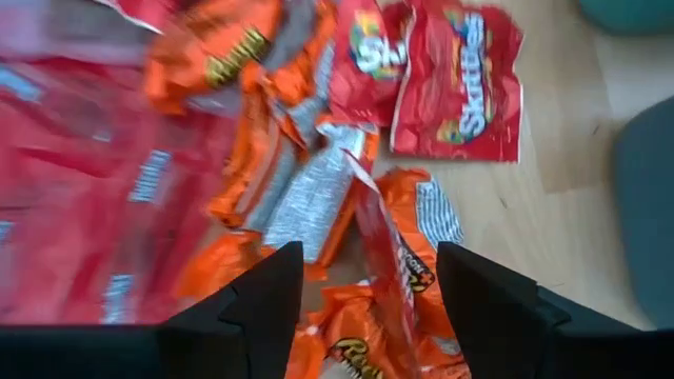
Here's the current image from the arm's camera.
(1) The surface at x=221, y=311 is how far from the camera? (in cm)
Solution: 6.1 centimeters.
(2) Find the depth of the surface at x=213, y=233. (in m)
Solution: Around 0.153 meters.
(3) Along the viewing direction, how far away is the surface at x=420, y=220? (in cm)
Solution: 15.0 centimeters or so.
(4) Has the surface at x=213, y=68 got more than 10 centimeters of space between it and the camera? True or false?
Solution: True.
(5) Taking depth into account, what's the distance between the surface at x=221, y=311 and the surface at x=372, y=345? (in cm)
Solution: About 9.7 centimeters, straight-line.
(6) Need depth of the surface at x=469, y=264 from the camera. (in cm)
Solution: 8.5 centimeters from the camera.
